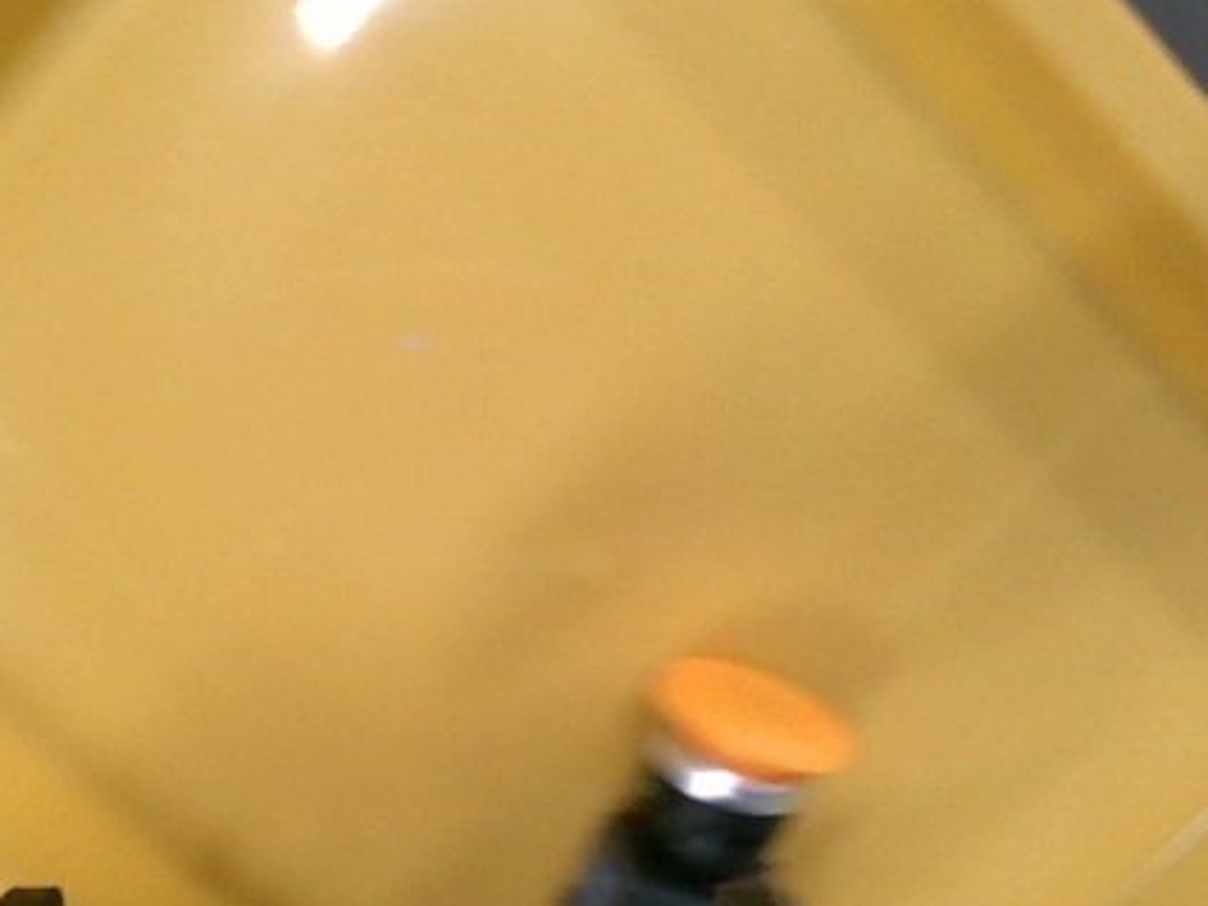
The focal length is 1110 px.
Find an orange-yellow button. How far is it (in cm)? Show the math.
Location: (733, 716)
Edge pixels: (651, 684), (848, 760)
Span in pixels = sqrt((848 - 651)**2 + (760 - 684)**2) = 211 px
Real span ~ 4.2 cm
Distance = focal length * real span / span in pixels = 1110 * 4.2 / 211 = 22.1 cm
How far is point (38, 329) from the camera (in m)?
0.221
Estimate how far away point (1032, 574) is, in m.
0.232
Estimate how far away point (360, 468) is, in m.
0.227
